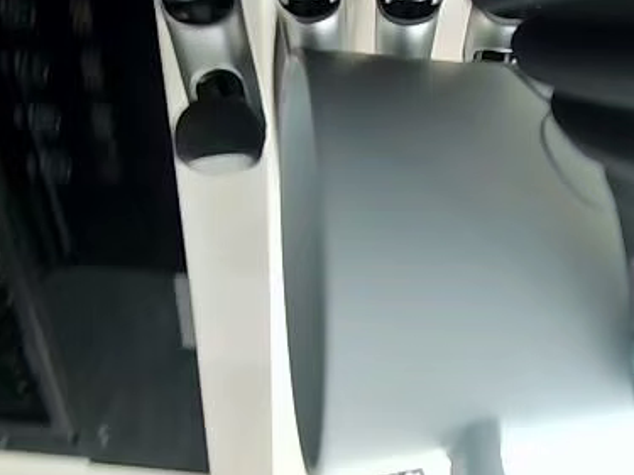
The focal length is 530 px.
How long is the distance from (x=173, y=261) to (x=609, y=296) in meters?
0.253

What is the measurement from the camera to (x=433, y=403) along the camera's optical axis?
87 millimetres

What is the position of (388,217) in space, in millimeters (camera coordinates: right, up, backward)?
(12, 3, -88)

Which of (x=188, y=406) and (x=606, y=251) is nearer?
(x=606, y=251)

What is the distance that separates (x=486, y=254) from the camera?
87 millimetres

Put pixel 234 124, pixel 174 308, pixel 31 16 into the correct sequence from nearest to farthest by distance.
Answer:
pixel 234 124
pixel 31 16
pixel 174 308

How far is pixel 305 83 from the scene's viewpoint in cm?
10.3

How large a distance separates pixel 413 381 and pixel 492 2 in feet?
0.192

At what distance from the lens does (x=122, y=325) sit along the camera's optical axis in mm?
338

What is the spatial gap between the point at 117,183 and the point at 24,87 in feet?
0.187

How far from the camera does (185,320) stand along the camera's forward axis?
0.326m

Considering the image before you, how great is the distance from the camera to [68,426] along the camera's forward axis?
39.5 cm

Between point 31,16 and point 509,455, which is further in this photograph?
point 31,16

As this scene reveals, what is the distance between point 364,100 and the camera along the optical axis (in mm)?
98

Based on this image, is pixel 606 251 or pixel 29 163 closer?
pixel 606 251

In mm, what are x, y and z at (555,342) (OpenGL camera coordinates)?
(41, -18, -86)

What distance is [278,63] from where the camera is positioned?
0.210 m

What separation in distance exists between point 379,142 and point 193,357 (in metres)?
0.277

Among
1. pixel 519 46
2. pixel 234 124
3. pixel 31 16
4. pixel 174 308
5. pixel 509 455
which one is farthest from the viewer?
pixel 174 308

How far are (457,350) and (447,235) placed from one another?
20 millimetres

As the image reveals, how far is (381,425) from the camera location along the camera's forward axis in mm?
88

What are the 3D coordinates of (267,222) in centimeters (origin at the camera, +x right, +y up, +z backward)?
(-2.2, 0.7, -24.4)

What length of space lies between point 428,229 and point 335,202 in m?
0.016
